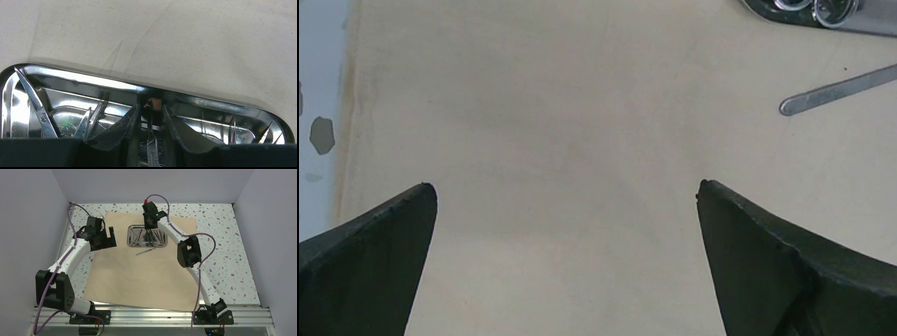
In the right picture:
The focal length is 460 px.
(1) The gripper needs to line up with the tray at pixel <748, 5>; what side-to-side move does that take?
Solution: Right: 3.8 in
(2) how much further forward from the jaw tips to the tray at pixel <748, 5>
Solution: 5.1 in
